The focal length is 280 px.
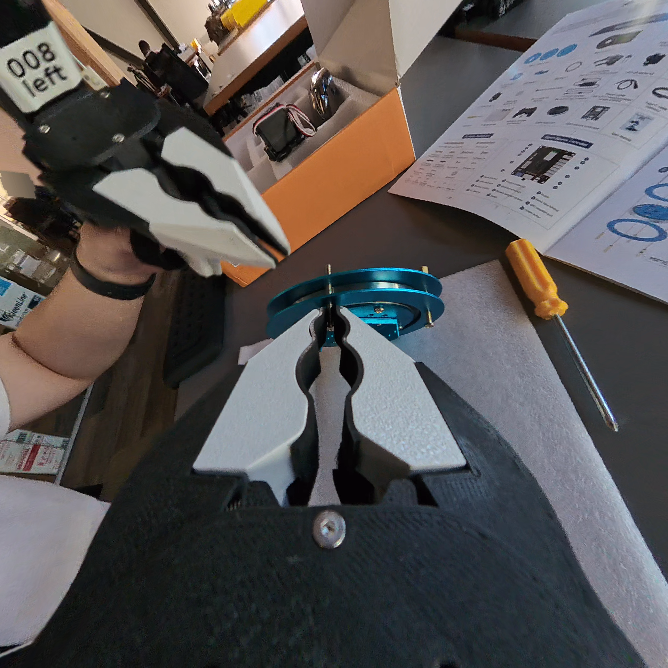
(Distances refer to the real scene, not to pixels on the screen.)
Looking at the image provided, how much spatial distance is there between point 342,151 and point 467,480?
34.5cm

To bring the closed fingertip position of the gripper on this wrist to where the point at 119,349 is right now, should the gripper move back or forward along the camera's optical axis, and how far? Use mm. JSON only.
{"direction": "forward", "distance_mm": 202}

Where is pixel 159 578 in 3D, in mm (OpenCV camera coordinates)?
(-28, 39, 44)

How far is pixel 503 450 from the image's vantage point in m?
0.07

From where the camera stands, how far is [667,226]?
0.594ft

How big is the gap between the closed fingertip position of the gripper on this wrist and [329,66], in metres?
0.52

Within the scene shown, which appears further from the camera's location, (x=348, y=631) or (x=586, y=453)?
(x=586, y=453)

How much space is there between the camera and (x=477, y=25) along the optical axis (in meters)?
0.44

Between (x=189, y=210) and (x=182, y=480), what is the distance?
0.438 feet

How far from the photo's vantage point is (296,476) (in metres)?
0.07

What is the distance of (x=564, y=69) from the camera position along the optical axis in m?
0.27

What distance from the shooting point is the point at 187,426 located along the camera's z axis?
74 millimetres

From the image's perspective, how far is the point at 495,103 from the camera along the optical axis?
0.31 meters

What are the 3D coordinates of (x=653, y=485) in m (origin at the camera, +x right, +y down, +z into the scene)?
(0.154, 0.073, 0.135)

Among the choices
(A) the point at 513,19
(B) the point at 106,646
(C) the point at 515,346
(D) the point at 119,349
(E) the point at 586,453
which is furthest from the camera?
(A) the point at 513,19

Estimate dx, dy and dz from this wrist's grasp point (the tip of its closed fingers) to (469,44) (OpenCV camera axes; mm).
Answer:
(208, -430, 275)

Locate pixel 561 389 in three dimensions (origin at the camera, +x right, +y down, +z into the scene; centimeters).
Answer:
(13.7, 3.3, 16.9)

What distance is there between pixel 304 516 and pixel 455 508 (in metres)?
0.03

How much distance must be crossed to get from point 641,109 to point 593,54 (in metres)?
0.10

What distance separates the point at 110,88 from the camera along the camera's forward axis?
170 millimetres

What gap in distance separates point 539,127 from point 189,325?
44.5 cm

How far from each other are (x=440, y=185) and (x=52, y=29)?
0.970ft

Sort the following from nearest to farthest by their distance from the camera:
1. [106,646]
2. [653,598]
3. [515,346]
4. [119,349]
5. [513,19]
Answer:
1. [106,646]
2. [653,598]
3. [515,346]
4. [119,349]
5. [513,19]

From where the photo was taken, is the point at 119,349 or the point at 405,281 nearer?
the point at 405,281

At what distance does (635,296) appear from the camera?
0.576ft

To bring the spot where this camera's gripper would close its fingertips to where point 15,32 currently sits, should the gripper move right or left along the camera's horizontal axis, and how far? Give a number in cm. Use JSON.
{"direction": "left", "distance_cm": 14.6}

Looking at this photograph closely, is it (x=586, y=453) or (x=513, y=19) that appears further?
(x=513, y=19)
